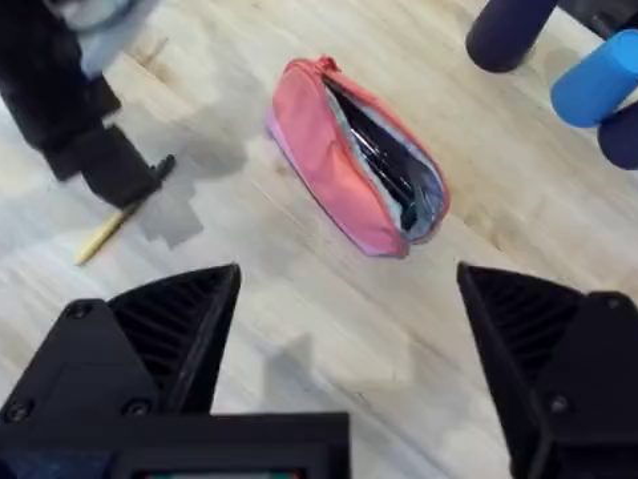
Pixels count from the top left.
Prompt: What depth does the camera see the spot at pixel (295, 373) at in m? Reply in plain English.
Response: In camera coordinates, the spot at pixel (295, 373) has a depth of 0.497 meters.

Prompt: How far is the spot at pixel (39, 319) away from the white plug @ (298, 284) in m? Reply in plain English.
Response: I can't tell, because I don't see any white plug.

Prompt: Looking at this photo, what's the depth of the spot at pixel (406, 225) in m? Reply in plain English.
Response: From the lens, the spot at pixel (406, 225) is about 0.505 meters away.

